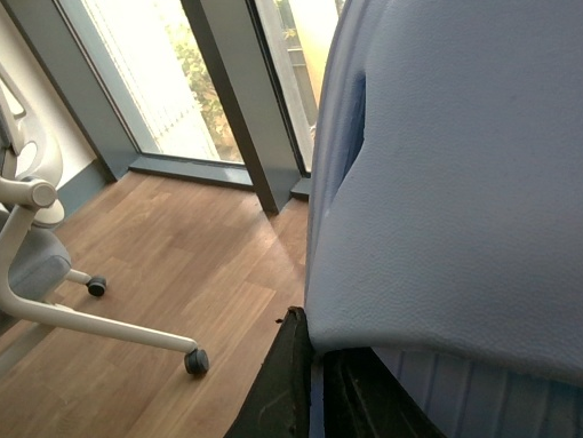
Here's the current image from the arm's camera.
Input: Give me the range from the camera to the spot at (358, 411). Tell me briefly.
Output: It's roughly 68 mm from the lens.
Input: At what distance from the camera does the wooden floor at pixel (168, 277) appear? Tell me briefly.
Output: Somewhere near 1251 mm.
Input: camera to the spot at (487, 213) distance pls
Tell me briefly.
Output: Roughly 66 mm from the viewpoint.
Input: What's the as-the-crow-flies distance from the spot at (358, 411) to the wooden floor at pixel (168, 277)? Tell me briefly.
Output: Around 1241 mm, point to point.
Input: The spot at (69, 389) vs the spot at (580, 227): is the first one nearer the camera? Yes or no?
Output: No.
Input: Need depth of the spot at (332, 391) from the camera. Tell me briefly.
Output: Roughly 76 mm.
